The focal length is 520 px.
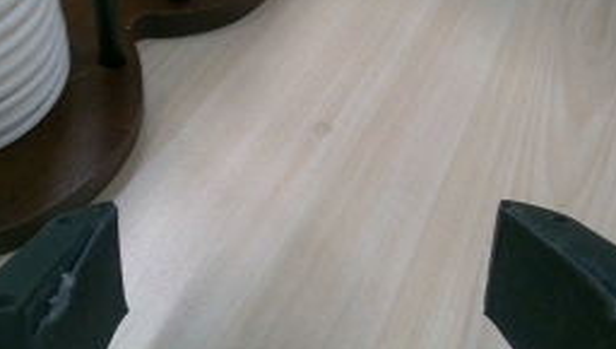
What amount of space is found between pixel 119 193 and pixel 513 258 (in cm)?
10.4

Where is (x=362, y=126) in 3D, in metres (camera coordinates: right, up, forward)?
(0.018, 0.016, 0.181)

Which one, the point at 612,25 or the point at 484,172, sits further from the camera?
the point at 612,25

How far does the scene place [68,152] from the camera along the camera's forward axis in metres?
0.14

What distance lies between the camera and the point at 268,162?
0.16 meters

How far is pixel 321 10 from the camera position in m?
0.21

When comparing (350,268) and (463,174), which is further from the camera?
(463,174)

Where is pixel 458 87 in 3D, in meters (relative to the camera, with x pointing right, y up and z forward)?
(0.055, 0.032, 0.203)

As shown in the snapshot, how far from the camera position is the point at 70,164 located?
0.14 m

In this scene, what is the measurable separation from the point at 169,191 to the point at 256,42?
72 mm

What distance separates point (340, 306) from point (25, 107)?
9.9 centimetres

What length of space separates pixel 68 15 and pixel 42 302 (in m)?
0.13

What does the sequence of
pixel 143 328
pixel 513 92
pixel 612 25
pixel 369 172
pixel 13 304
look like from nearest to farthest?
pixel 13 304
pixel 143 328
pixel 369 172
pixel 513 92
pixel 612 25

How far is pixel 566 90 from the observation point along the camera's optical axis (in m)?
0.22

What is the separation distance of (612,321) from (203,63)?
0.478ft

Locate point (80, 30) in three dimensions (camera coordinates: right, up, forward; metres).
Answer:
(-0.072, 0.046, 0.161)

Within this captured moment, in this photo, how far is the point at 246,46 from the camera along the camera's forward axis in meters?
0.19

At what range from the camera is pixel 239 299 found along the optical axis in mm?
136

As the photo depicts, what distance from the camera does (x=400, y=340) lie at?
0.460 ft

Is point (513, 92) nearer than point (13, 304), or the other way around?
point (13, 304)

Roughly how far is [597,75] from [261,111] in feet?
0.47

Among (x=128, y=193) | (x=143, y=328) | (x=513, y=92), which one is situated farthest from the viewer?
(x=513, y=92)

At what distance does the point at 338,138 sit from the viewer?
6.91 inches
